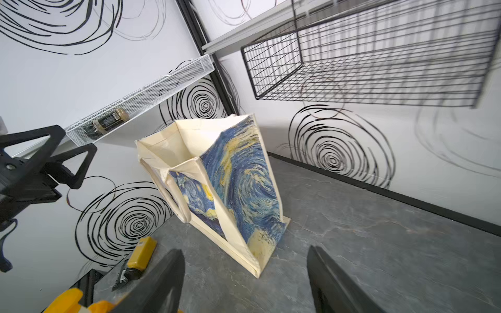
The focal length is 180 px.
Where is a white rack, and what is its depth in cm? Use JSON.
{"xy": [147, 97], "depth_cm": 54.5}
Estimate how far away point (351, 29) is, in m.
0.310
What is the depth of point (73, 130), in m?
0.433
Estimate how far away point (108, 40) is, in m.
0.510
